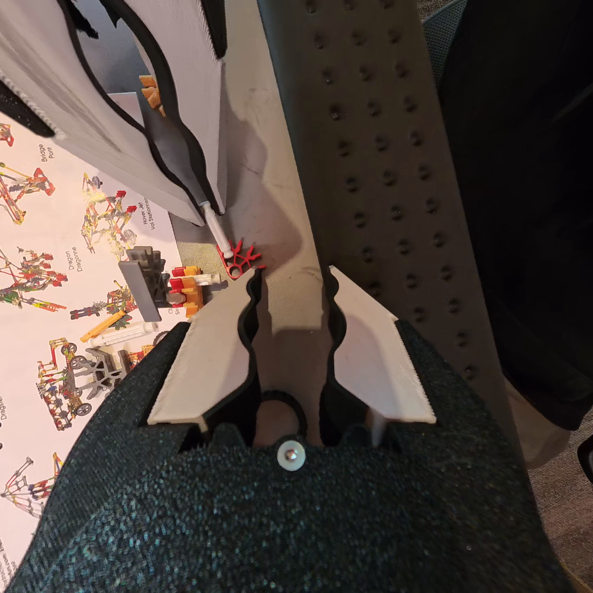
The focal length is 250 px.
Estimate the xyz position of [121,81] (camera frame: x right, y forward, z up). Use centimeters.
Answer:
(-10.6, 15.0, 13.0)

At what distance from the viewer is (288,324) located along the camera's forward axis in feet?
0.534

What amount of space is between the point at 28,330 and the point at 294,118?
195 millimetres

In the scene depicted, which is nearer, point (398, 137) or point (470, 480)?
point (470, 480)

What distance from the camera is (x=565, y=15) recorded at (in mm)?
121

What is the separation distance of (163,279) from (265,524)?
0.094 meters

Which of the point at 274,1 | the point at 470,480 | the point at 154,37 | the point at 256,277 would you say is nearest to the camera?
the point at 470,480

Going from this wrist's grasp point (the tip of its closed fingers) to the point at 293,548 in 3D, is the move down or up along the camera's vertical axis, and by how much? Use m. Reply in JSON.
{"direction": "down", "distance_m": 0.056}

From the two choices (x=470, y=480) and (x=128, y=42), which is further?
(x=128, y=42)

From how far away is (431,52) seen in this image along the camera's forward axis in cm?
26.9

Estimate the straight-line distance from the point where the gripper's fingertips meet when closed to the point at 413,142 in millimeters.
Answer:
108

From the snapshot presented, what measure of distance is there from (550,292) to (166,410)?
0.232 meters

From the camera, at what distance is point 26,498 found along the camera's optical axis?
136 millimetres

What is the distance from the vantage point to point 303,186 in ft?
0.530

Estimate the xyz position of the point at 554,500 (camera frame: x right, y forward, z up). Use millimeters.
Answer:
(1068, 1030, -846)

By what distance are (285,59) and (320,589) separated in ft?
0.719

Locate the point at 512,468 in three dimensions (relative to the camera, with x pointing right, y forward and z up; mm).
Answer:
(46, 53, -36)

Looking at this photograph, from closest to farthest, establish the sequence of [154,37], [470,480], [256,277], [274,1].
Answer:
[470,480]
[154,37]
[256,277]
[274,1]

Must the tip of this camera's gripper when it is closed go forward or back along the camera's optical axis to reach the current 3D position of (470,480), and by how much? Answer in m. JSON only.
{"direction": "back", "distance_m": 0.101}

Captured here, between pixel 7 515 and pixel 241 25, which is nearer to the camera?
pixel 7 515

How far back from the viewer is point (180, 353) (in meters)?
0.080

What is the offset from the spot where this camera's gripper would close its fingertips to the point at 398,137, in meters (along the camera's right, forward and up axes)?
(0.062, 0.001, 0.082)

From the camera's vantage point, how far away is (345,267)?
151 millimetres

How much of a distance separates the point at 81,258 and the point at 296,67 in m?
0.168

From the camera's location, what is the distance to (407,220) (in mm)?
153

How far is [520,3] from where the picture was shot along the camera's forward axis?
13.3 centimetres

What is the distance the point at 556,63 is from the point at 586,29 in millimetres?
13
